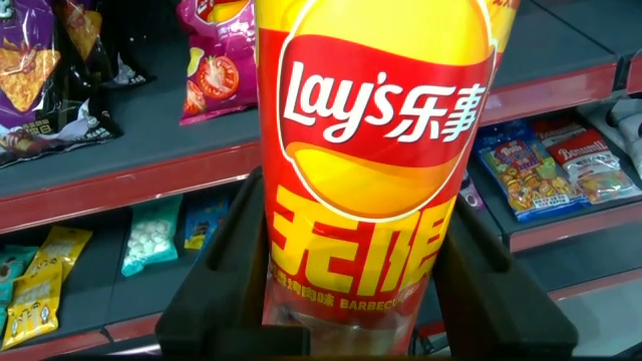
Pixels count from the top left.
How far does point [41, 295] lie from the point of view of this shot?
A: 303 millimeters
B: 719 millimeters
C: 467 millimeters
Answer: B
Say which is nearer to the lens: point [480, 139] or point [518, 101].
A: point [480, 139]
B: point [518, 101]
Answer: B
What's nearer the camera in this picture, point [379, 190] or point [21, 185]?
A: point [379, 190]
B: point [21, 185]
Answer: A
